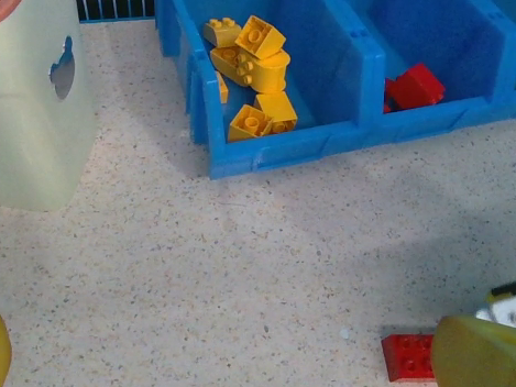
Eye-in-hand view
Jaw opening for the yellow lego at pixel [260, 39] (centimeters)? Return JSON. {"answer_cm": 4.4}
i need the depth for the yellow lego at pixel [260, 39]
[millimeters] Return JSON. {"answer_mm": 414}
